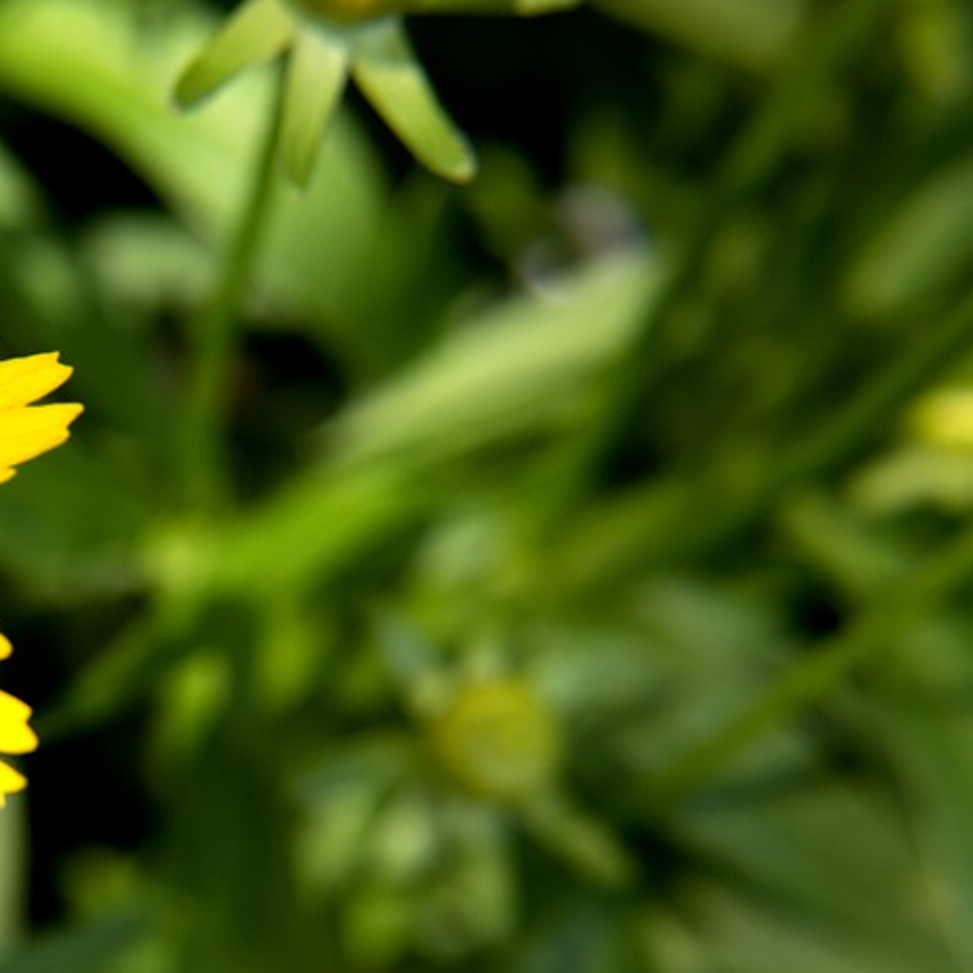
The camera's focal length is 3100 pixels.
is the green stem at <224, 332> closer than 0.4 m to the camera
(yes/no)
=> Yes.
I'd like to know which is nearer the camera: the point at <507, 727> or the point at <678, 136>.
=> The point at <507, 727>.
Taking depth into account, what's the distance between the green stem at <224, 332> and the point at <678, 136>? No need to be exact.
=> 0.08 m.
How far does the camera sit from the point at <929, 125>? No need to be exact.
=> 0.23 m.
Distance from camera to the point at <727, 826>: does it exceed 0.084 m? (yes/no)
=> Yes.
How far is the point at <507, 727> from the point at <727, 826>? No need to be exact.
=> 0.03 m.
